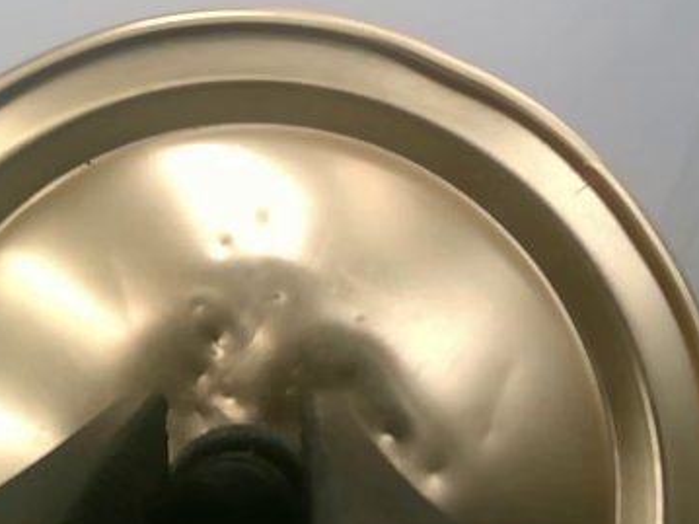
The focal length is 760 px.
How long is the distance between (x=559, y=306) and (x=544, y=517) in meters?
0.038

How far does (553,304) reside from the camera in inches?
5.56

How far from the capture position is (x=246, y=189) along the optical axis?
0.465ft

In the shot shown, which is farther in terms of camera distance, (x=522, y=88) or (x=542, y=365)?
(x=522, y=88)

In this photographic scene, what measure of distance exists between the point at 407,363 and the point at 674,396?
0.151ft

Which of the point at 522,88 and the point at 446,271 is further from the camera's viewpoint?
the point at 522,88

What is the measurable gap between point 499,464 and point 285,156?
68mm

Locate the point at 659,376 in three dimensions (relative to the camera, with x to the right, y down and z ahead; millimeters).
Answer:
(54, 20, 134)

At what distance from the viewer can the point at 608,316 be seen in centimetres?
13.7

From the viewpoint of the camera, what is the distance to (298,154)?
5.59 inches

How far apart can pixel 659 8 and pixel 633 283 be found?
0.478 meters

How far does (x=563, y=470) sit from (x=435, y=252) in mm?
45

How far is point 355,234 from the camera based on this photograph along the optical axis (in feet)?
0.464

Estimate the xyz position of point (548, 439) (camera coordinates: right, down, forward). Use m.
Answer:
(0.036, 0.032, 0.139)

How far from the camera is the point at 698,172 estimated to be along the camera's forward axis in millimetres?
567

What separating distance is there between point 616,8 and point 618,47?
0.088 feet

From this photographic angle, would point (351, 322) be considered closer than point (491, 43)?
Yes

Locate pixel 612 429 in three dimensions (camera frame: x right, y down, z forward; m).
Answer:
(0.047, 0.030, 0.140)

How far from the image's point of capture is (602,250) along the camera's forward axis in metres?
0.135

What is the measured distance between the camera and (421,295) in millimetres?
141

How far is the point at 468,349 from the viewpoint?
0.141m
